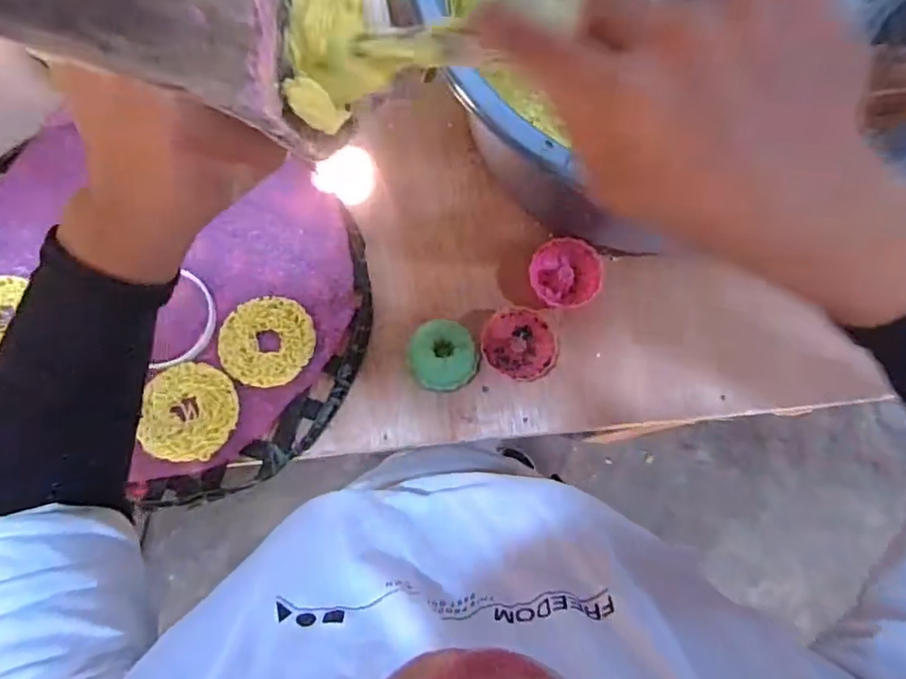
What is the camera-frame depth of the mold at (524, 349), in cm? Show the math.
Edge pixels: (480, 344), (558, 344)
Actual size parallel to the image plane: about 6.6 cm
Size in the image = 558 - 480 = 78 px
Focal length: about 580 px
Distance from the camera = focal length * actual size / size in the image = 580 * 6.6 / 78 = 49.1 cm
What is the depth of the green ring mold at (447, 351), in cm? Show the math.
Edge pixels: (406, 356), (479, 356)
Actual size parallel to the image plane: about 6.2 cm
Size in the image = 479 - 406 = 73 px
Distance from the camera = focal length * actual size / size in the image = 580 * 6.2 / 73 = 49.3 cm
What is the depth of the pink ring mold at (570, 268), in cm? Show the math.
Edge pixels: (528, 273), (603, 273)
Actual size parallel to the image plane: about 6.7 cm
Size in the image = 603 - 528 = 75 px
Distance from the camera = focal length * actual size / size in the image = 580 * 6.7 / 75 = 51.8 cm
